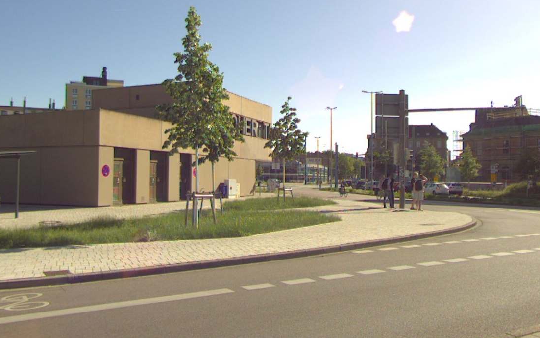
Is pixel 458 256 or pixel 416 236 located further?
pixel 416 236

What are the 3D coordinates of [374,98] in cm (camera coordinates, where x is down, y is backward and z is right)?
(-371, -2667, 570)

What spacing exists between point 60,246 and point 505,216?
15957 millimetres

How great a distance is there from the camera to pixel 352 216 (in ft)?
59.8

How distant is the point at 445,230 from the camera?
13942 millimetres

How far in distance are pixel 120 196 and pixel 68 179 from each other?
2.67 meters

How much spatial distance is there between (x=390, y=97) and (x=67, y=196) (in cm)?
1774

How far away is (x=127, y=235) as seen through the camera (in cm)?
1152

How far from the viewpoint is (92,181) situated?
75.3ft

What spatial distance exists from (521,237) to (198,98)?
8978 millimetres

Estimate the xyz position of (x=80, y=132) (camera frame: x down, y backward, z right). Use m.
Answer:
(-1.70, -23.18, -9.26)

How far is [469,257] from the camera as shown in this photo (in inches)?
343

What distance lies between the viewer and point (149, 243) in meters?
10.2

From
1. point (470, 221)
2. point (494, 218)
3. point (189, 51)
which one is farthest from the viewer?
point (494, 218)

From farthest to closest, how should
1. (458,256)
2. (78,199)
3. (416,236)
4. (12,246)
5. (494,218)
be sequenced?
(78,199) > (494,218) > (416,236) > (12,246) > (458,256)

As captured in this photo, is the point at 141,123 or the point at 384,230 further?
the point at 141,123

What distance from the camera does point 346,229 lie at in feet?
41.7

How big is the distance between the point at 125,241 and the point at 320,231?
4830mm

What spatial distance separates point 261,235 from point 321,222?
4.18 metres

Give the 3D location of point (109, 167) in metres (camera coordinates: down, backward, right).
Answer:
(-0.06, -23.64, -7.99)

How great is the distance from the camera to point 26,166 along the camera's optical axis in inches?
970

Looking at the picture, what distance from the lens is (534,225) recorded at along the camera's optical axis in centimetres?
1516

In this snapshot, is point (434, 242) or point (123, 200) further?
point (123, 200)
